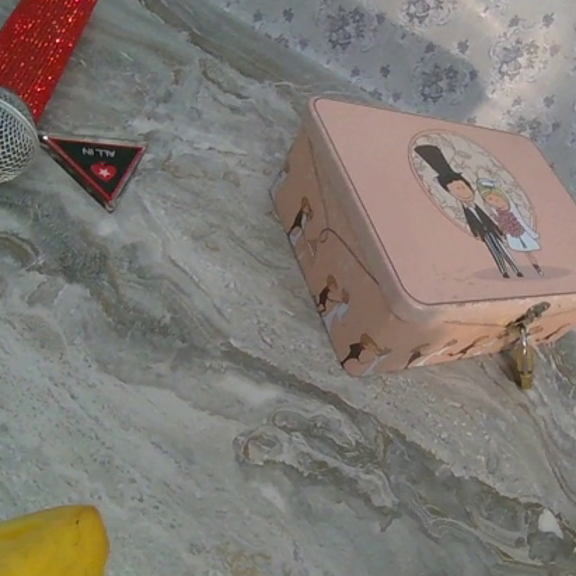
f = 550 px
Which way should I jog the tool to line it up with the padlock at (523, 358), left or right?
The padlock at (523, 358)? right.
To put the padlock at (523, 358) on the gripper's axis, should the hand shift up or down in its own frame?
It's down in the gripper's frame.
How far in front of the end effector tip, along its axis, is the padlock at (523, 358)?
About 30.6 centimeters, forward only.
